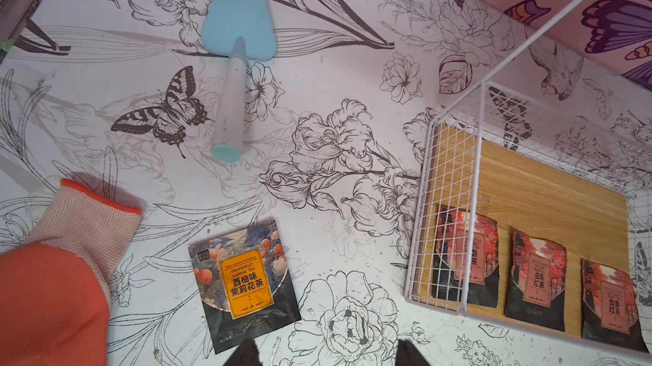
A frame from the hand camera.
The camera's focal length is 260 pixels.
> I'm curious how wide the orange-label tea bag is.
3.7 centimetres
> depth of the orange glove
19.6 centimetres
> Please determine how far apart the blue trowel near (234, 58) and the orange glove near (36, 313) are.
25.6 centimetres
